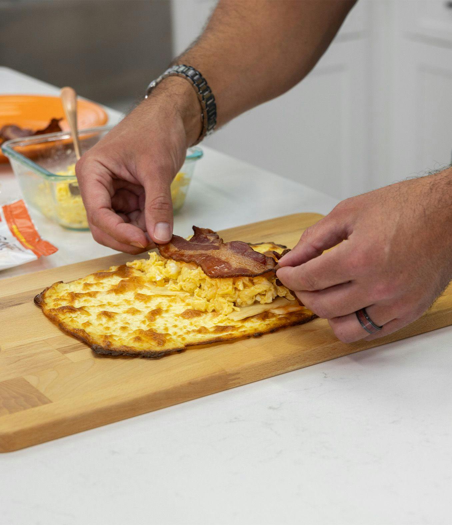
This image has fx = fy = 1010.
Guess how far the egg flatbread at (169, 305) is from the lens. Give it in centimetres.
The egg flatbread at (169, 305) sits about 80.1 centimetres away.

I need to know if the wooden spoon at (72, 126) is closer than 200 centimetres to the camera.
yes

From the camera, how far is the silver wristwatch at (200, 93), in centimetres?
Maybe 98.7 centimetres.

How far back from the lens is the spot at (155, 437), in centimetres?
67.3 centimetres from the camera.

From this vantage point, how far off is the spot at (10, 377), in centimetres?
Approximately 71.7 centimetres.

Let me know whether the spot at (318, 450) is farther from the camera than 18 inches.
yes

